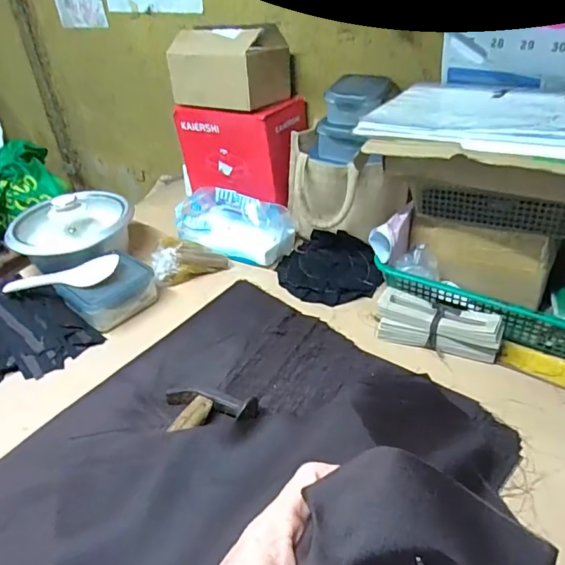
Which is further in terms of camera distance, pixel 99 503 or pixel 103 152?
pixel 103 152

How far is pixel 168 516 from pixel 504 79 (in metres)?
0.75

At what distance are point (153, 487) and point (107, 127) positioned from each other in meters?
1.14

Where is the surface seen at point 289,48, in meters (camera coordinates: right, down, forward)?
(0.013, -0.442, 0.896)

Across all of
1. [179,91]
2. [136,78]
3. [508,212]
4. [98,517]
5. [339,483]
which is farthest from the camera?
[136,78]

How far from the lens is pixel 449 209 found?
67.4 cm

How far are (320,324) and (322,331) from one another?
1.5 cm

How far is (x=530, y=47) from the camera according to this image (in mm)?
665

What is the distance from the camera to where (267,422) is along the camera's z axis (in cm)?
55.6

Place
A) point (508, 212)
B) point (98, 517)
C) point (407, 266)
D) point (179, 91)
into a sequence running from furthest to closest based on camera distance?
point (179, 91) > point (407, 266) > point (508, 212) > point (98, 517)

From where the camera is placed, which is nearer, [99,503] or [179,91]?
[99,503]

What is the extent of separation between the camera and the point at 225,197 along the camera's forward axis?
88.5 centimetres

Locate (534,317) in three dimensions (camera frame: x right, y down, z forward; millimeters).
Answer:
(331, 46, 623)

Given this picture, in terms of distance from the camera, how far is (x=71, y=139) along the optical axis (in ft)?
4.88

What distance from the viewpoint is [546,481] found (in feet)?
1.71

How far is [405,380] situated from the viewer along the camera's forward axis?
613mm

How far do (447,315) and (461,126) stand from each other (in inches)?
9.82

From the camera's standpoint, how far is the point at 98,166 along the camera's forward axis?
146.2 centimetres

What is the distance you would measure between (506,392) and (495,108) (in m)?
0.37

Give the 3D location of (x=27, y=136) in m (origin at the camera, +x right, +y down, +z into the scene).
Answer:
(-0.812, -0.464, 1.508)

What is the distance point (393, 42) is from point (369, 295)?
421 mm

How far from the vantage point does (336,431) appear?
532mm
